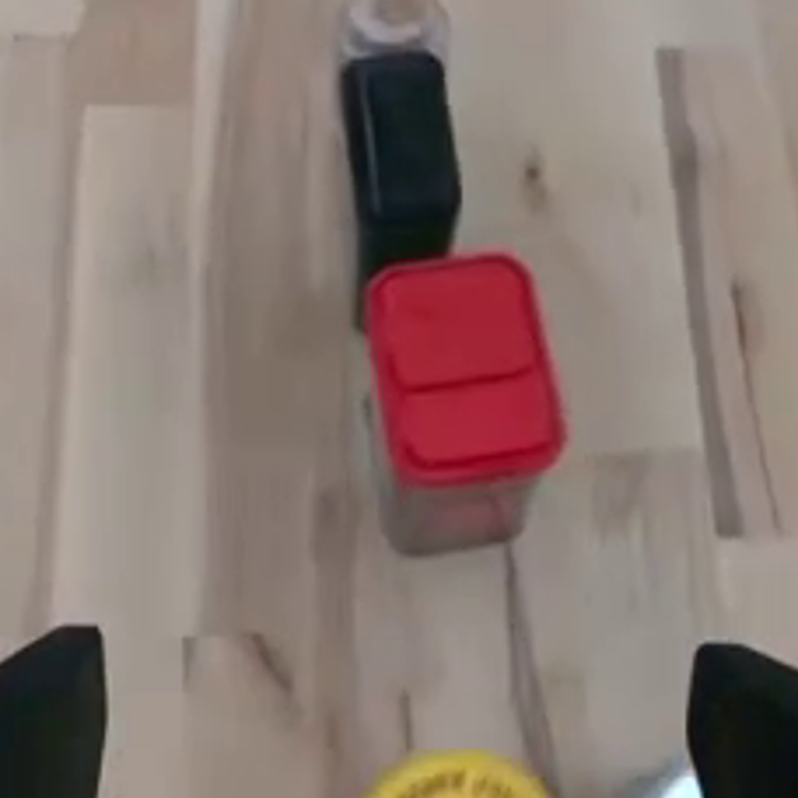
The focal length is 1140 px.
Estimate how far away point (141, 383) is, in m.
0.404
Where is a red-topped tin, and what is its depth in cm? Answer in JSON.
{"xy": [470, 414], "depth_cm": 30.7}
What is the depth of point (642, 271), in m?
0.408
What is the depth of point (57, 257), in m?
0.421
